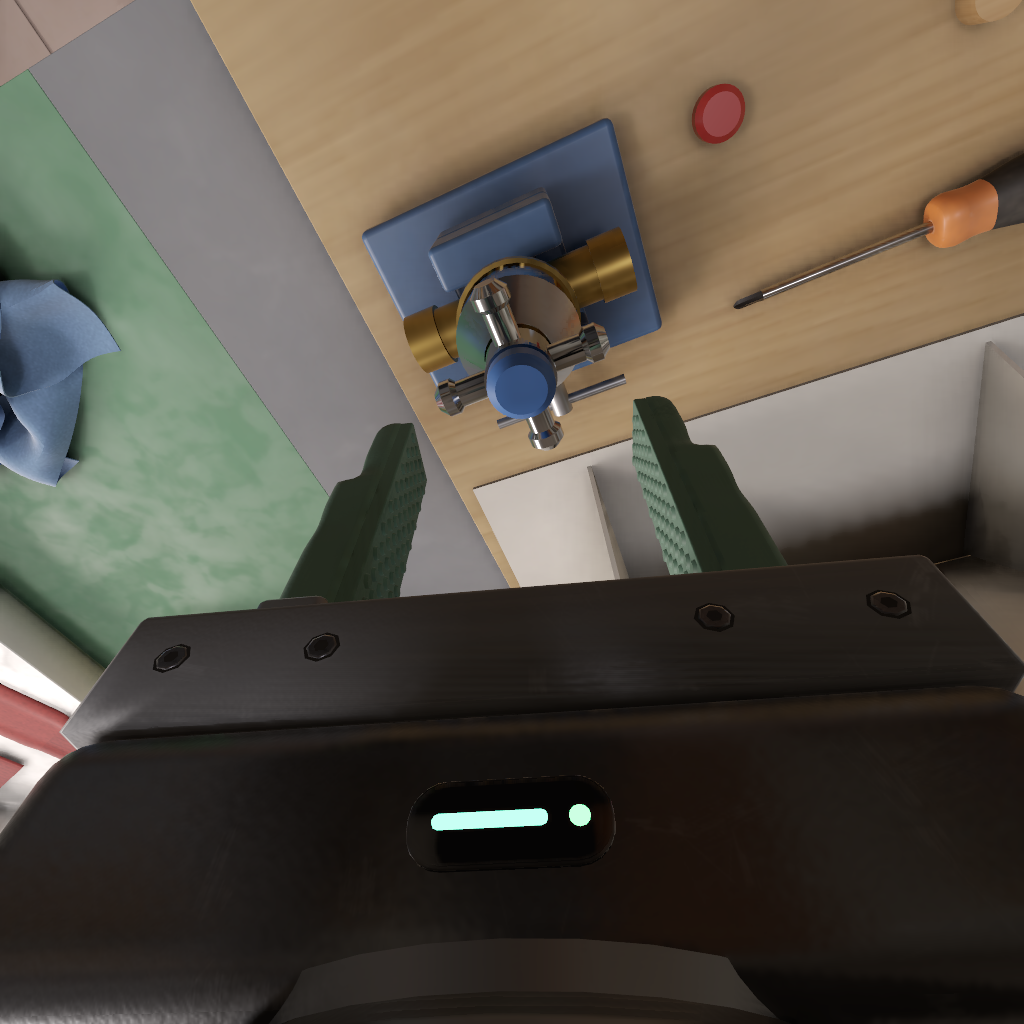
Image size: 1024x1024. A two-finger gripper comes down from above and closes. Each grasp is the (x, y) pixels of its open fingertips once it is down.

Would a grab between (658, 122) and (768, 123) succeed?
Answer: Yes

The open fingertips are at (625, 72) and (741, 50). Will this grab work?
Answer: No

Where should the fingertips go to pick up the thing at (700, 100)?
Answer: [[708, 168], [722, 54]]

